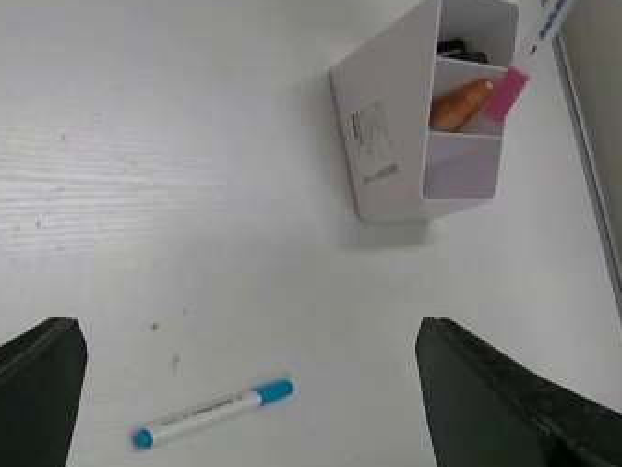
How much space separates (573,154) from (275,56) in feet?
1.352

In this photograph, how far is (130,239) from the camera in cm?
47.4

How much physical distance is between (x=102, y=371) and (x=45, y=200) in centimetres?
11.3

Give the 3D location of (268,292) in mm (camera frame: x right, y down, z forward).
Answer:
(-31, 44, 532)

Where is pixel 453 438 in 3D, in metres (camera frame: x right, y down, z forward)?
(0.024, 0.035, 0.122)

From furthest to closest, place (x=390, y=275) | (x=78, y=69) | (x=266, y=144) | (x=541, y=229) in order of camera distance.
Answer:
(x=541, y=229) → (x=390, y=275) → (x=266, y=144) → (x=78, y=69)

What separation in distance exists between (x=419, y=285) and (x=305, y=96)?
188 mm

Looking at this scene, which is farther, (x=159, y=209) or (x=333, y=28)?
(x=333, y=28)

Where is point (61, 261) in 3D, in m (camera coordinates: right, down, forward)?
(-0.155, 0.017, 0.441)

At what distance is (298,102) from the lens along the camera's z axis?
0.597 metres

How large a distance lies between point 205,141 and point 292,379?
0.186 metres

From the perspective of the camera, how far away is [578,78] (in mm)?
920

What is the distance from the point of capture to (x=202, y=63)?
546 mm

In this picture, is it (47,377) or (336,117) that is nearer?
(47,377)

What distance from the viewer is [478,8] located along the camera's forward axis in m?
0.576

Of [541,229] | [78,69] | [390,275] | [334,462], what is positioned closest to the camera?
[78,69]

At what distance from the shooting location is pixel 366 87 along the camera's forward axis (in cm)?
59.0

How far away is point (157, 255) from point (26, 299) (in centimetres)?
9.3

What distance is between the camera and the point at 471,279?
0.675 metres

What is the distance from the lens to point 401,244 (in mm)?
630

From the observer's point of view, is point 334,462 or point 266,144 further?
point 266,144

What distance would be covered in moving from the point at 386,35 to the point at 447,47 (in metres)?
0.075

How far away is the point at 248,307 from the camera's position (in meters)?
0.517
